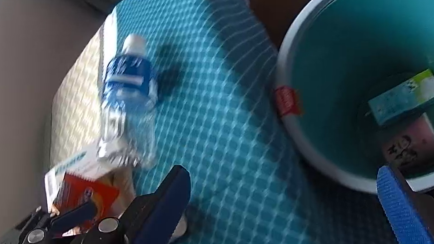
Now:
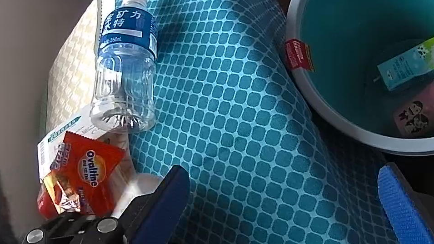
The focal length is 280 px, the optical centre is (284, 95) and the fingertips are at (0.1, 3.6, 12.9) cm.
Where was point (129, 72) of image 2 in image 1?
[132, 113]
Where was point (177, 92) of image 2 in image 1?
[176, 136]
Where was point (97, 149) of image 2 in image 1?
[96, 188]
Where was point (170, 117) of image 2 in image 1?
[170, 158]
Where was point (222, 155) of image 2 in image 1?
[217, 196]
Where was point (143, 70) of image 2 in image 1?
[145, 111]
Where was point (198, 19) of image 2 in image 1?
[194, 68]
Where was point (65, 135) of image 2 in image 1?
[66, 174]
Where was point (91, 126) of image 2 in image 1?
[96, 164]
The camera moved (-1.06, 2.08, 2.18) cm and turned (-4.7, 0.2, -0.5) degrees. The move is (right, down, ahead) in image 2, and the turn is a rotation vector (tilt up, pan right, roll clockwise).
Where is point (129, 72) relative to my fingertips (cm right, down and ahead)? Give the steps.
Same point in image 1: (132, 113)
Lens distortion: too large to triangulate
Depth: about 23.1 cm
Right of the camera: about -14.3 cm
Down from the camera: about -2.1 cm
From the fingertips = (right, down, depth) - fingertips = (-14.3, -2.1, 23.1) - (0.1, 3.6, 12.9) = (-14.4, -5.7, 10.2) cm
If I closed now, would that point be between the fingertips? no
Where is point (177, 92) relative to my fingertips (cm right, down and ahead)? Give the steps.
Same point in image 1: (176, 136)
Lens distortion: too large to triangulate
Depth: about 24.7 cm
Right of the camera: about -9.9 cm
Down from the camera: about -0.3 cm
From the fingertips = (right, down, depth) - fingertips = (-9.9, -0.3, 24.7) - (0.1, 3.6, 12.9) = (-10.0, -3.9, 11.8) cm
If I closed now, would that point be between the fingertips? no
